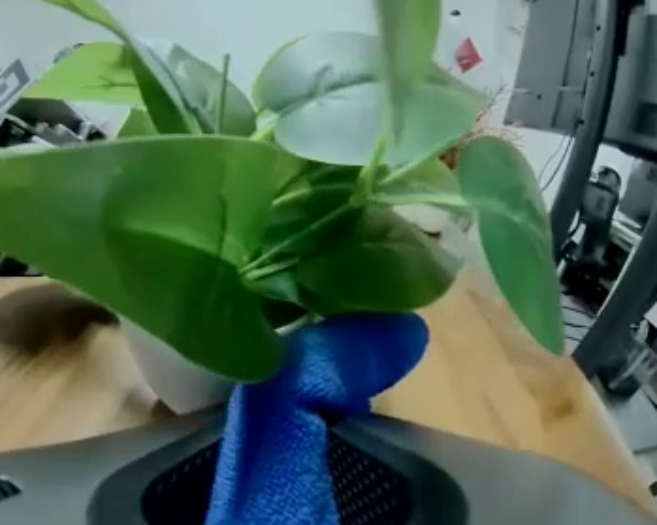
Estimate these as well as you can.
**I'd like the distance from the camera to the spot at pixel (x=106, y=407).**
12.1cm

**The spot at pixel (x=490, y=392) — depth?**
19.3cm

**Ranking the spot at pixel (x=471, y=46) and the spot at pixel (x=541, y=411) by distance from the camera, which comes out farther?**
the spot at pixel (x=471, y=46)

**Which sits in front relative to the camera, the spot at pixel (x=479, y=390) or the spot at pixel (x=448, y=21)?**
the spot at pixel (x=479, y=390)

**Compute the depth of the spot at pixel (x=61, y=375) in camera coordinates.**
12.6cm

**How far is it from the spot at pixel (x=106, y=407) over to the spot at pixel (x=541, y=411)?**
29.9cm

